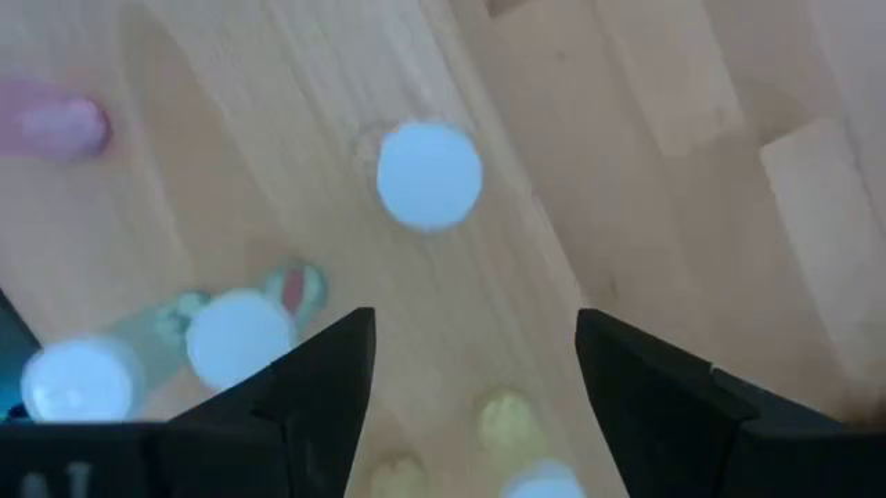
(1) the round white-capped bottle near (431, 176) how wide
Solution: approx. 2.5cm
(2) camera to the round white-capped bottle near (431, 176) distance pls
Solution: approx. 10.9cm
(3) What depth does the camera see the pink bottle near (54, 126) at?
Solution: approx. 14.0cm
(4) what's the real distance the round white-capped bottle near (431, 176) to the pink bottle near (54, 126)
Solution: approx. 12.5cm
